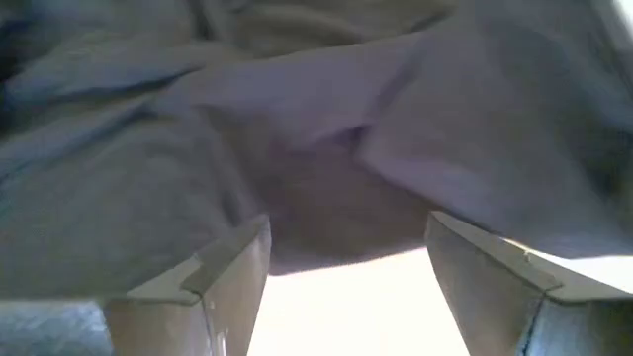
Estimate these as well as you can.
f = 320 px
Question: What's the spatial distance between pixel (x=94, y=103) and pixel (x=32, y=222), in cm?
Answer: roughly 11.8 cm

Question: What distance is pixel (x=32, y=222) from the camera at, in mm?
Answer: Somewhere near 277 mm.

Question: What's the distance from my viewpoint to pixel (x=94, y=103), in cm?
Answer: The depth is 30.3 cm.

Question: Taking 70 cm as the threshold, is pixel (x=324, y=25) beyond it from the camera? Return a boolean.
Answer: false

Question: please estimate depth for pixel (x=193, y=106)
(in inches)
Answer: Maybe 11.4 in.

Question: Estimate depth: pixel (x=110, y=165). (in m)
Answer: Pixel (x=110, y=165) sits about 0.285 m away.

